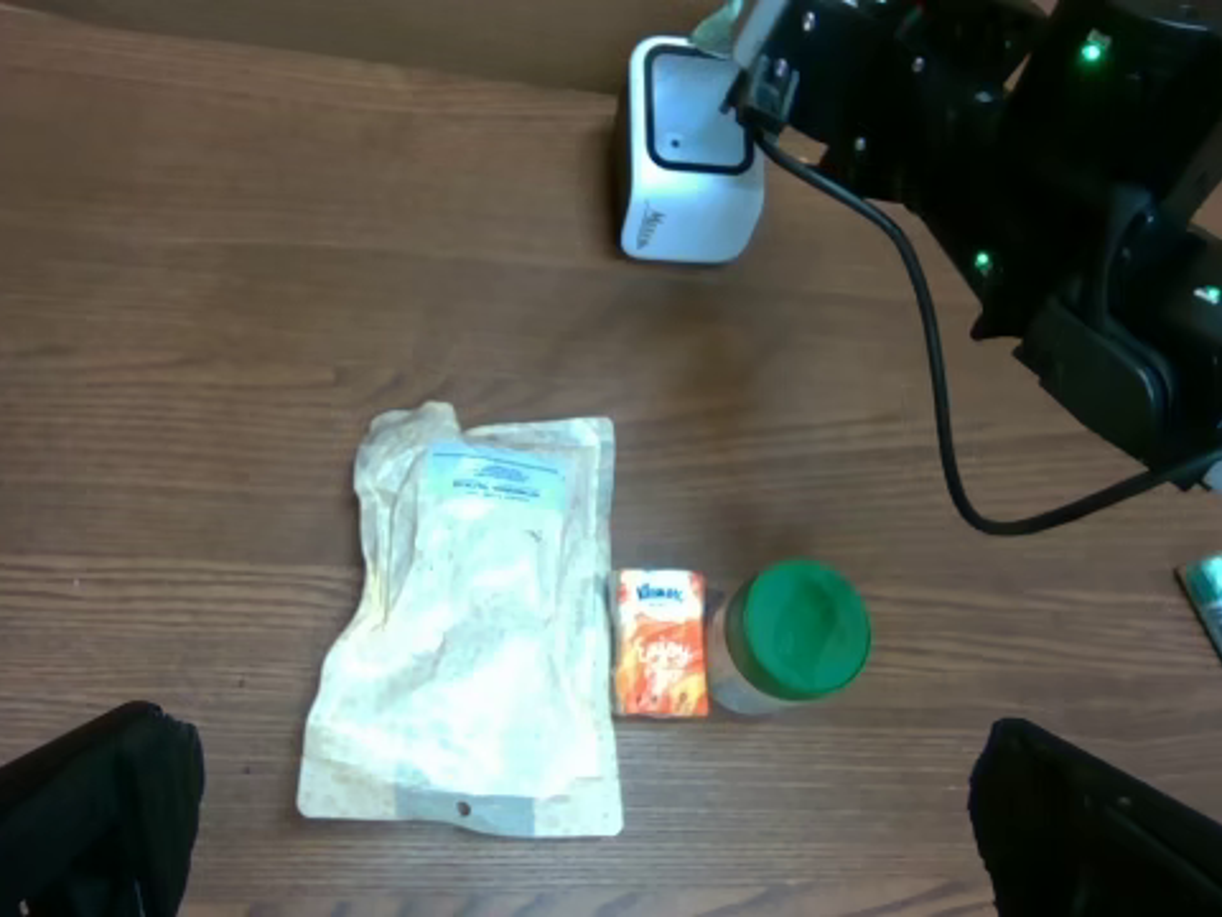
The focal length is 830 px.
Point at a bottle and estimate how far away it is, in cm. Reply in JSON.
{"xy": [787, 632], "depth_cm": 39.2}
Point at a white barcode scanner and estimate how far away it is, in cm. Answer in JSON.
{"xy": [686, 151], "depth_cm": 52.3}
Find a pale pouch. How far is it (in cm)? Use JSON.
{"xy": [459, 734], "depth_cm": 40.3}
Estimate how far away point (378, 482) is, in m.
0.436
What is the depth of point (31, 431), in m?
0.444
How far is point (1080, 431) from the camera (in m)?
0.585
